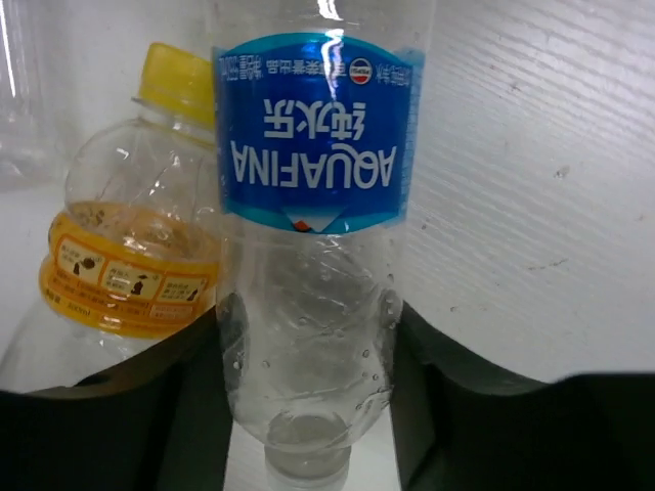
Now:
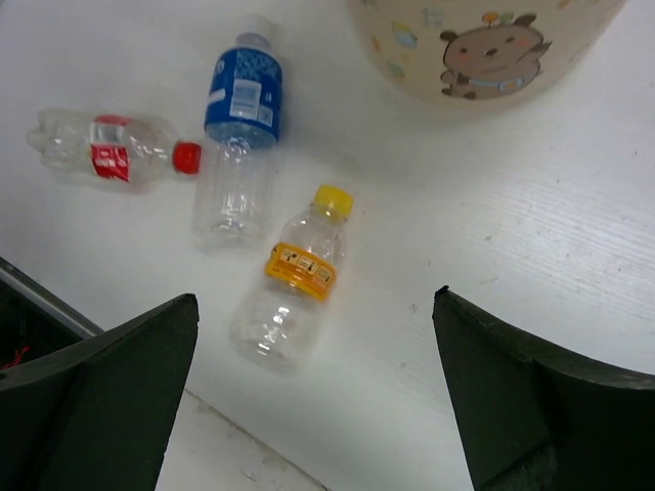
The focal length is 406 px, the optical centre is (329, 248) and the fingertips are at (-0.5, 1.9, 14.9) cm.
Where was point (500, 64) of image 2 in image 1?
out of view
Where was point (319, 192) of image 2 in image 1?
[150, 72]
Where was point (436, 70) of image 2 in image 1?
out of view
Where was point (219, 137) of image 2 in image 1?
out of view
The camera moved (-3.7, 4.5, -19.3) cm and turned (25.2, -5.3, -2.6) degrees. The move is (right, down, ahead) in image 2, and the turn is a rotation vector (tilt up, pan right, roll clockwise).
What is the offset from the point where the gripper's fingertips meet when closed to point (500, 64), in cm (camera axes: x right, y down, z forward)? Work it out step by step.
Match in image 1: out of view, so can't triangulate
Estimated depth ≈ 25.9 cm
Right of the camera ≈ 11.1 cm
Down from the camera ≈ -11.9 cm
Offset = (right, down, depth) − fingertips = (11.1, -11.9, 25.9) − (-0.5, 1.9, 14.9) = (11.6, -13.8, 11.0) cm
Between the fingers? no
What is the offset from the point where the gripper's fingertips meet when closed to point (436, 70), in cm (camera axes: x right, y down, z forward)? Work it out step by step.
Match in image 1: out of view, so can't triangulate
Estimated depth ≈ 27.9 cm
Right of the camera ≈ 7.4 cm
Down from the camera ≈ -12.4 cm
Offset = (right, down, depth) − fingertips = (7.4, -12.4, 27.9) − (-0.5, 1.9, 14.9) = (7.9, -14.3, 13.0) cm
Between the fingers? no
